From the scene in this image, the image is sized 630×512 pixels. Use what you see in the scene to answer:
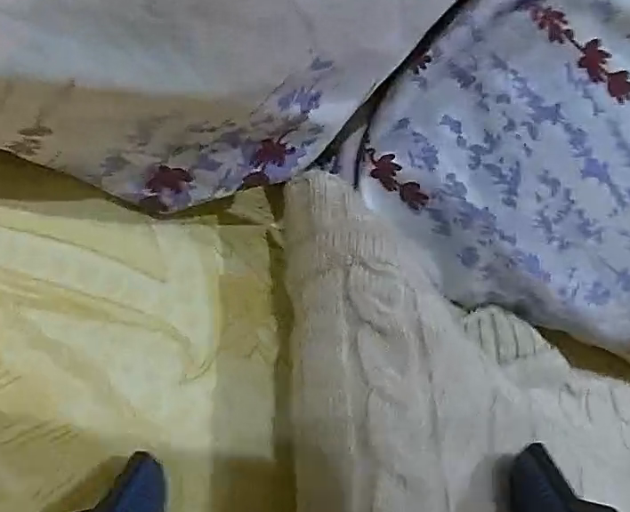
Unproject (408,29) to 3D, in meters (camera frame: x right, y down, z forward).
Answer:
(0.024, -0.060, 0.135)

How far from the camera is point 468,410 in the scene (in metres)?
0.12

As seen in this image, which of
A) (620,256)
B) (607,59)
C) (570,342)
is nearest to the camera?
(607,59)

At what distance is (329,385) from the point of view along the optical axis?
125 mm

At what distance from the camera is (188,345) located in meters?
0.14

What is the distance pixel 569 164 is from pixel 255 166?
0.294 ft

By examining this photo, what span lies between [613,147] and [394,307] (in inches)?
3.25

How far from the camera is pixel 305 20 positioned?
0.11 metres

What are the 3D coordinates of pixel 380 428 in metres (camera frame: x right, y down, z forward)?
(0.014, 0.038, 0.116)

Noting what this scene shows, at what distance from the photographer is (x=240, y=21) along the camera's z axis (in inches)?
4.04

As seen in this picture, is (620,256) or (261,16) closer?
(261,16)

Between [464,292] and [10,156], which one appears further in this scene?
[464,292]

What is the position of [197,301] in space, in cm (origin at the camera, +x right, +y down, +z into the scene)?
(-3.2, 1.2, 15.0)

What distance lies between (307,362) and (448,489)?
45 mm

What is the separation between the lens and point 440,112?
155 mm

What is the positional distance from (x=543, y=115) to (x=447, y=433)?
9.1 centimetres

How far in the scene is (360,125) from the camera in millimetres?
166

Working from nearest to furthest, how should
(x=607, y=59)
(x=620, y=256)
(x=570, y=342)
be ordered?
1. (x=607, y=59)
2. (x=620, y=256)
3. (x=570, y=342)

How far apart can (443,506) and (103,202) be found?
0.386 ft

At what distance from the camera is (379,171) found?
0.16 meters

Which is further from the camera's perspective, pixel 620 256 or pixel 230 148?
pixel 620 256

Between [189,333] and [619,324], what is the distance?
0.18 meters

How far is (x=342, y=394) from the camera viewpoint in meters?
0.12
